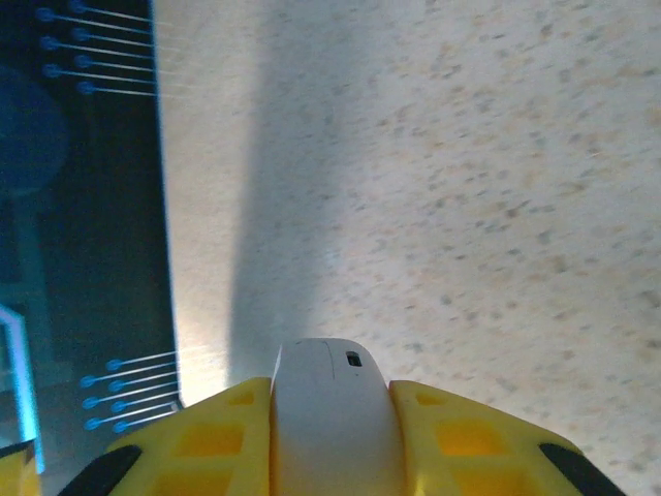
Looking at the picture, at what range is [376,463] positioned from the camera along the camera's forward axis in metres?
0.072

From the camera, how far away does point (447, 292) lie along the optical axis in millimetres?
147

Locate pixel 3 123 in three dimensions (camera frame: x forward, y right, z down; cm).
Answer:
(54.4, -44.7, -17.5)

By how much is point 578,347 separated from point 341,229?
0.119 metres

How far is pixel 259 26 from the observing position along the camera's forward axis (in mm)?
263

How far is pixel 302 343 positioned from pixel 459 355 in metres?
0.069

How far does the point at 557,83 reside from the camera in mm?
107

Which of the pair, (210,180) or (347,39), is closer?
(347,39)

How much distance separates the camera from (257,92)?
27.6cm

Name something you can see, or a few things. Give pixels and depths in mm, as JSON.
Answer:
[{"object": "case", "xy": [331, 413], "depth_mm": 78}]

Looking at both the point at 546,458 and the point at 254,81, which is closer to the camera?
the point at 546,458

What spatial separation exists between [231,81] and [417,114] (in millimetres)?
217

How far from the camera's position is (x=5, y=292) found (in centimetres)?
56.7

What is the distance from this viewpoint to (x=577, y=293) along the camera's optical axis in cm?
10.7

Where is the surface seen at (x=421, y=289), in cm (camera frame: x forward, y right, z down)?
(15.8, 3.5, 1.5)

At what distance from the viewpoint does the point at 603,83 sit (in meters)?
0.098

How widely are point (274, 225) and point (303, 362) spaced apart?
0.613 feet

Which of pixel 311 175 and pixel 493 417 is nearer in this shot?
pixel 493 417
